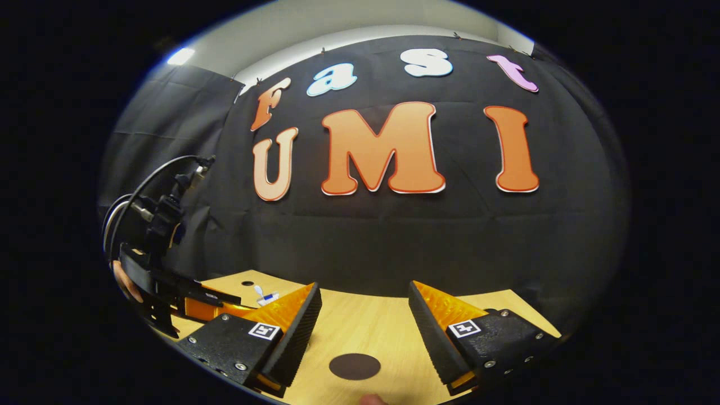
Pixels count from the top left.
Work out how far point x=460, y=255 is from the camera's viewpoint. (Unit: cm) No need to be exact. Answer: The camera is 40 centimetres from point x=460, y=255.
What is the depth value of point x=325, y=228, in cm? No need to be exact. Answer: Maybe 55 centimetres.
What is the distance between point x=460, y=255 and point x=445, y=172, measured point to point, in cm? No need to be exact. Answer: The distance is about 25 centimetres.
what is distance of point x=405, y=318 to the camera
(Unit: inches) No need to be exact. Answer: Looks like 14 inches.
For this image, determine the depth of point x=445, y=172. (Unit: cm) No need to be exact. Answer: That's 41 centimetres.
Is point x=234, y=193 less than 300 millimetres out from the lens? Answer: no
